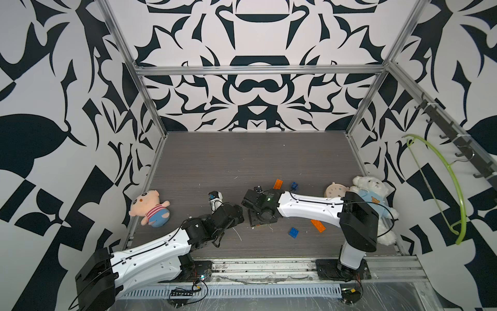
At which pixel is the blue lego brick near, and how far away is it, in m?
(294, 233), 0.829 m
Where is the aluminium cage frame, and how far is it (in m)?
(252, 270), 0.767 m
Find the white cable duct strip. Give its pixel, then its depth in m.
(323, 289), 0.722 m
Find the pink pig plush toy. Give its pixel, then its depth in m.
(156, 213), 0.823 m
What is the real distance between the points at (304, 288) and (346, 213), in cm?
41.1
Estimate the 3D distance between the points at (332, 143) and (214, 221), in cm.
93.6
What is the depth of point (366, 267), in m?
0.760
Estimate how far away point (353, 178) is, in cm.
96.8
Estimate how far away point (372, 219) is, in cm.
49.1
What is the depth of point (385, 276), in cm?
74.3
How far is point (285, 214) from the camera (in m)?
0.582
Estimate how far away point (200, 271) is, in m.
0.746
